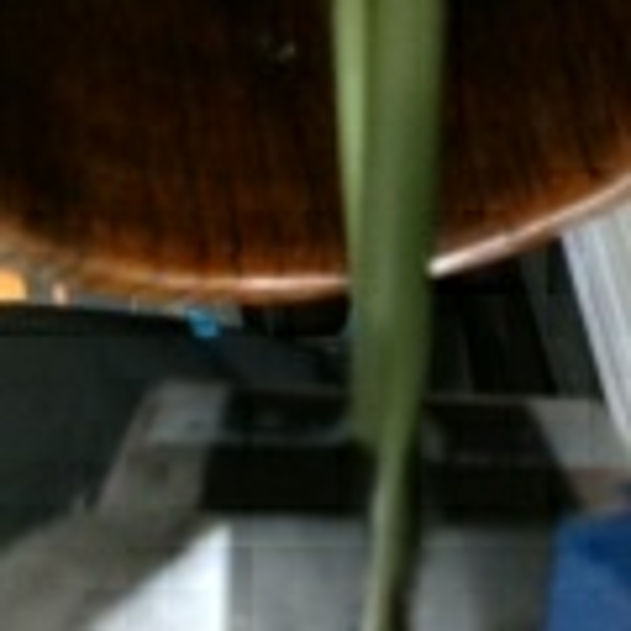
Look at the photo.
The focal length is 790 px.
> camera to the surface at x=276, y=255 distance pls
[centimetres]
11
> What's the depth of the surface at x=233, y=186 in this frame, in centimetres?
11
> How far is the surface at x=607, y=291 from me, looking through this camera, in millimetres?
380
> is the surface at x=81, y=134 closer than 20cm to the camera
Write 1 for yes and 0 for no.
1
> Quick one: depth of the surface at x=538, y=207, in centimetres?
10
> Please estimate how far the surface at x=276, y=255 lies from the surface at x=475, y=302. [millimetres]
1629
